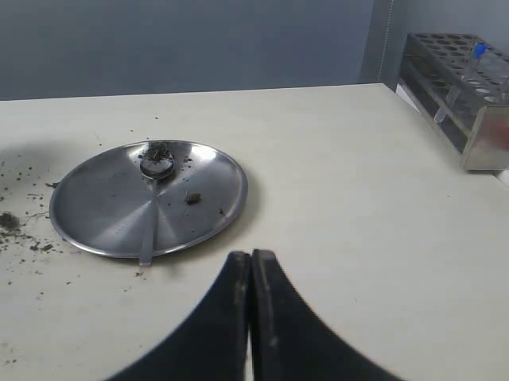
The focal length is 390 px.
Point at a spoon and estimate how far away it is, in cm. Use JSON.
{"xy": [151, 198], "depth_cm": 43.0}
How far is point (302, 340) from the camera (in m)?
0.07
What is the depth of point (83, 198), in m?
0.42
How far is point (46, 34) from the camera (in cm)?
79.8
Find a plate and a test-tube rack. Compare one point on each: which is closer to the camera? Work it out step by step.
Plate: pixel (95, 214), depth ~ 40.5 cm
Test-tube rack: pixel (460, 87), depth ~ 49.1 cm
Depths: 40.5 < 49.1
Answer: plate
